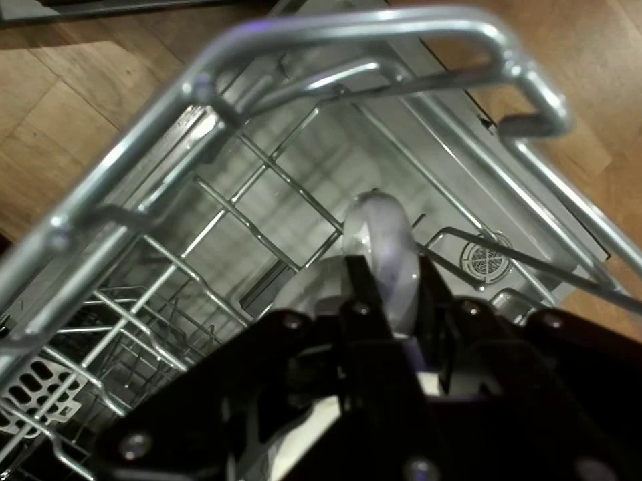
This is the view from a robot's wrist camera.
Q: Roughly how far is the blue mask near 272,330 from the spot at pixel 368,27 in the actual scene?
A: I'd need a view that shows the blue mask, and this one doesn't.
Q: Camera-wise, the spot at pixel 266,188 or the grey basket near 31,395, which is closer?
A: The grey basket near 31,395 is the nearer one.
